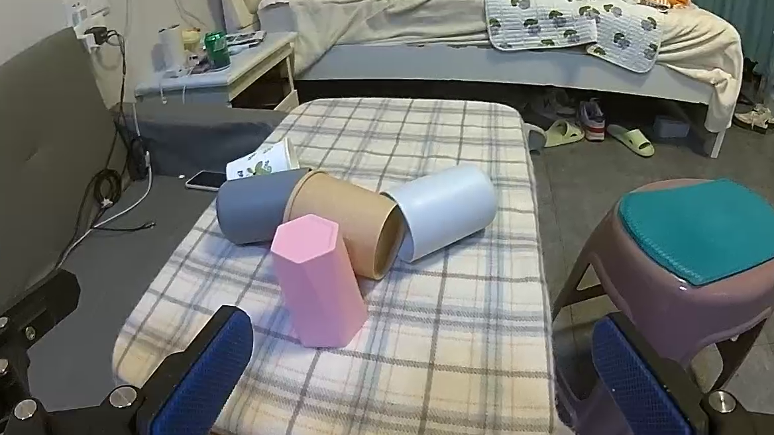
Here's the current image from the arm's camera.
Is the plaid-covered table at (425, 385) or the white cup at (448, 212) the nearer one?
Looks like the plaid-covered table.
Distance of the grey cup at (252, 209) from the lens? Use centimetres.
Somewhere near 37.5 centimetres.
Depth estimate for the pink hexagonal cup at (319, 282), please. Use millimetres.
About 273 millimetres.
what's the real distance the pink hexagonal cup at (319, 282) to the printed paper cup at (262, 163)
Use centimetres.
Around 21.9 centimetres.
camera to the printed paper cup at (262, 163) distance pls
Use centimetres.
Approximately 43.7 centimetres.
